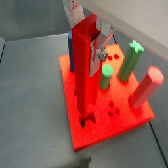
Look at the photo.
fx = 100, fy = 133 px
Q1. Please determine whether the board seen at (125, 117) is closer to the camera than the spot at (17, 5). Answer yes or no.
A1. yes

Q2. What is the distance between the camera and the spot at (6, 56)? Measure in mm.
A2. around 415 mm

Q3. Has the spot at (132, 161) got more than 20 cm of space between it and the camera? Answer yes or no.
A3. yes

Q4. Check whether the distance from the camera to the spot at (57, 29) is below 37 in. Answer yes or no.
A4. yes

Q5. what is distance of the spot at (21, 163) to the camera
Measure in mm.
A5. around 265 mm

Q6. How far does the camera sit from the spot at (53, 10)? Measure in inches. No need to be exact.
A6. around 17 in

